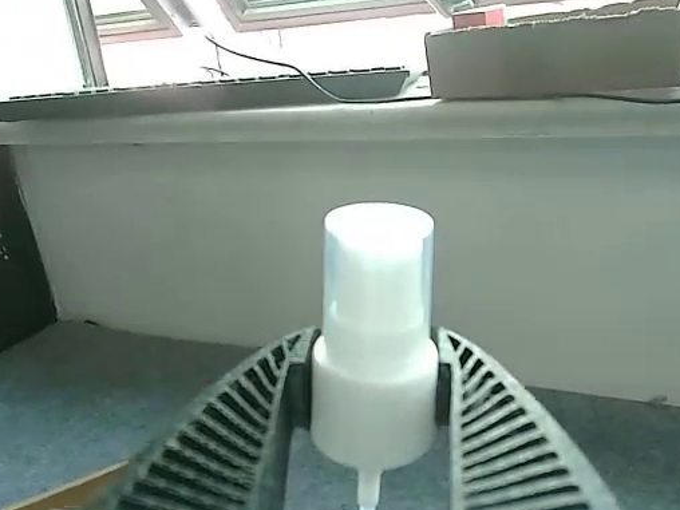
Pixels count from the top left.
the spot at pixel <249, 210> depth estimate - 0.620 metres
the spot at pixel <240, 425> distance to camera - 0.099 metres
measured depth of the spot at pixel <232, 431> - 0.099 metres
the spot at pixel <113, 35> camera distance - 1.132 metres
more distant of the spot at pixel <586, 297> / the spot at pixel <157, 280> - the spot at pixel <157, 280>
